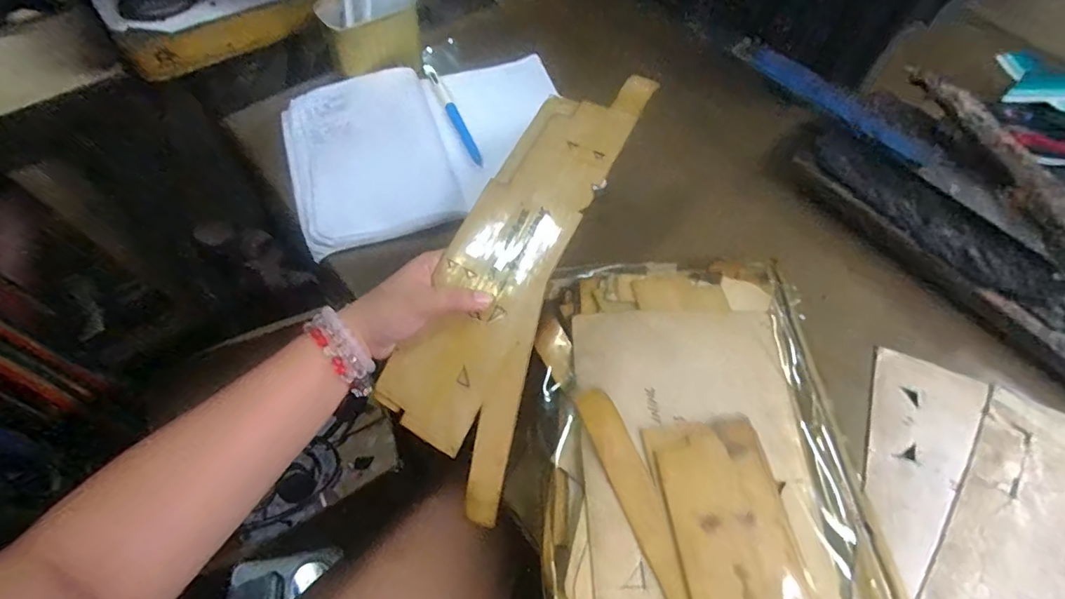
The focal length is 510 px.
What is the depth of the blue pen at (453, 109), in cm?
55.4
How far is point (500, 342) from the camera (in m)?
0.382
